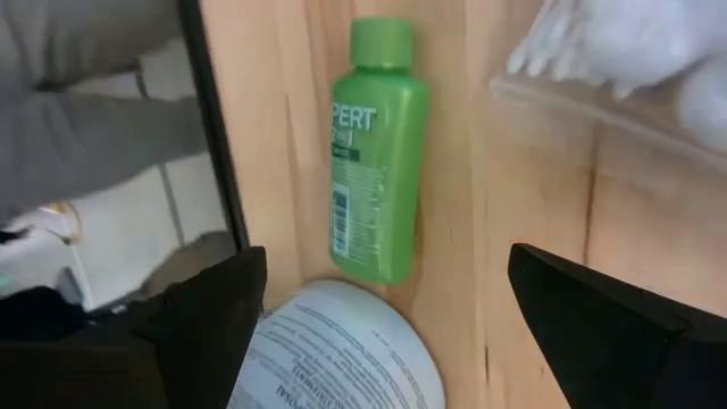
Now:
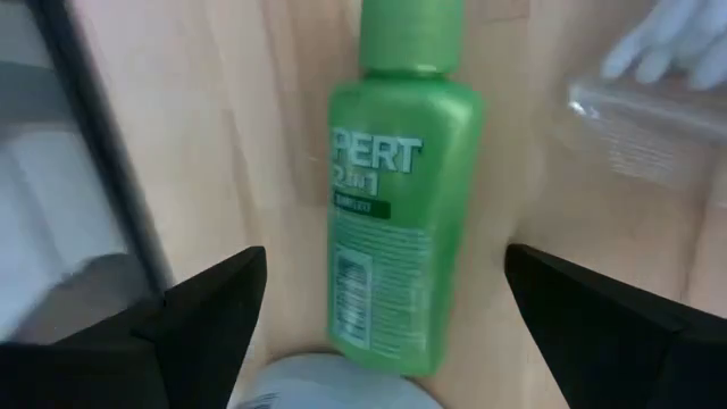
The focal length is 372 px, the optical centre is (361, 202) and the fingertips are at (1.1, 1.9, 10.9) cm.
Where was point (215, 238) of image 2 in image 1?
[273, 187]
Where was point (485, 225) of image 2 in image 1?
[446, 185]
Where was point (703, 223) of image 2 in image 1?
[595, 187]
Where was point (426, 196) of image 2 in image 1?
[381, 148]
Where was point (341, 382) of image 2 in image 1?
[344, 299]
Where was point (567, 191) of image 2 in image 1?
[498, 159]
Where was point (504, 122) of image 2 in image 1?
[453, 106]
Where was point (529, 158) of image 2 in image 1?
[471, 133]
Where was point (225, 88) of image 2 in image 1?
[286, 81]
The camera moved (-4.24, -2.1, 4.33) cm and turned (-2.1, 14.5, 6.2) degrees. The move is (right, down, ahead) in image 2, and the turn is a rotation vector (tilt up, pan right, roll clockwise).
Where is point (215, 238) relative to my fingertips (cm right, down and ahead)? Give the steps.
Same point in image 1: (273, 187)
Lens distortion: small
Corrected for the turn = (273, 187) rotated by (2.1, -14.5, -6.2) degrees = (163, 187)
Parallax in x = 163 - 215 = -52 px
Pixels from centre = 163 - 361 = -198 px
Depth = (focal length * move right - pixels from centre * move ahead) / parallax = (372 * (-4.24) - (-198) * 4.33) / (-52) = (-1577.28 - (-857.34)) / (-52) = -719.94 / (-52) = 13.8 cm
Right of the camera = (x - centre x) * depth / focal length = (215 - 361) * 13.8 / 372 = -5.4 cm
Down from the camera = (y - centre y) * depth / focal length = (238 - 202) * 13.8 / 372 = 1.3 cm
Offset = (right, down, depth) - fingertips = (-5.4, 1.3, 13.8) - (1.1, 1.9, 10.9) = (-6.5, -0.6, 2.9) cm
If I closed now, would that point be between the fingertips? no
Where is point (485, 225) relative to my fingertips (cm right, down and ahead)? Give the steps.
Same point in image 1: (446, 185)
Lens distortion: small
Corrected for the turn = (446, 185) rotated by (2.1, -14.5, -6.2) degrees = (348, 168)
Parallax in x = 348 - 485 = -137 px
Pixels from centre = 348 - 361 = -13 px
Depth = (focal length * move right - pixels from centre * move ahead) / parallax = (372 * (-4.24) - (-13) * 4.33) / (-137) = (-1577.28 - (-56.29)) / (-137) = -1520.99 / (-137) = 11.1 cm
Right of the camera = (x - centre x) * depth / focal length = (485 - 361) * 11.1 / 372 = 3.7 cm
Down from the camera = (y - centre y) * depth / focal length = (225 - 202) * 11.1 / 372 = 0.7 cm
Offset = (right, down, depth) - fingertips = (3.7, 0.7, 11.1) - (1.1, 1.9, 10.9) = (2.6, -1.2, 0.2) cm
If I closed now, would that point be between the fingertips? maybe
